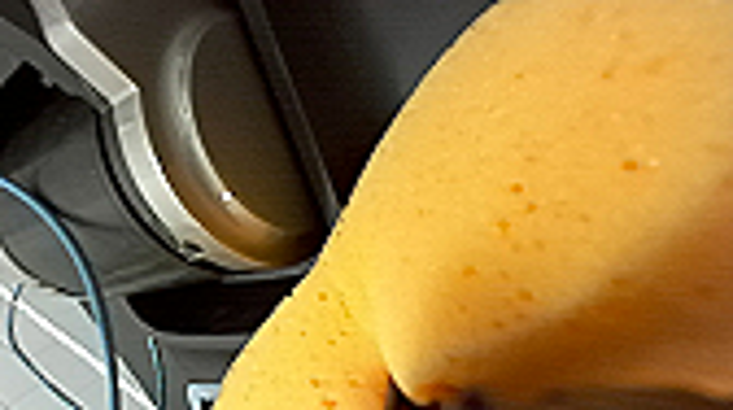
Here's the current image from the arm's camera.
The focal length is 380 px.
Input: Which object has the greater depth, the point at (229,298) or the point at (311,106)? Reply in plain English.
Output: Probably the point at (229,298).
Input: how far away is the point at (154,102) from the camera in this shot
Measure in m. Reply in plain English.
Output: 0.130 m.
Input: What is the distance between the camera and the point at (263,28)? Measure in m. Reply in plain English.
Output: Depth: 0.157 m.
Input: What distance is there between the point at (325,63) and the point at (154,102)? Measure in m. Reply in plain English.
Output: approx 0.073 m
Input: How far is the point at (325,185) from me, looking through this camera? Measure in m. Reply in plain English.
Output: 0.170 m from the camera.
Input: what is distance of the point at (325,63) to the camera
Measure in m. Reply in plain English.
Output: Roughly 0.168 m from the viewpoint.
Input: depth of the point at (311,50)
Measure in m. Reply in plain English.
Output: It's roughly 0.165 m from the lens.
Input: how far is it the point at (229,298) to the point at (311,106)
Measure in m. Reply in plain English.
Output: 0.171 m or so.
